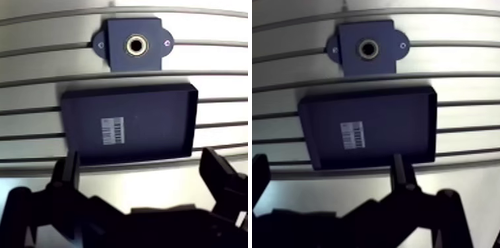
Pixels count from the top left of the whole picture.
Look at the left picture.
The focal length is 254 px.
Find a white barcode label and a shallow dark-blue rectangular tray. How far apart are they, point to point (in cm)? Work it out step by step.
White barcode label: at (112, 130), depth ≈ 42.1 cm
Shallow dark-blue rectangular tray: at (164, 125), depth ≈ 41.7 cm
Gap across the image ≈ 8.8 cm
Depth gap = 42.1 − 41.7 = 0.4 cm
Distance = √(gap across the image² + depth gap²) = √(8.8² + 0.4²) = 8.8 cm
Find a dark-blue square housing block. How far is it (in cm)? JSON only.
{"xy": [115, 58], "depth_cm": 34.2}
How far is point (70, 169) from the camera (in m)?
0.139
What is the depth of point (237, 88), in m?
0.387
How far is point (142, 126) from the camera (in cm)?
41.7
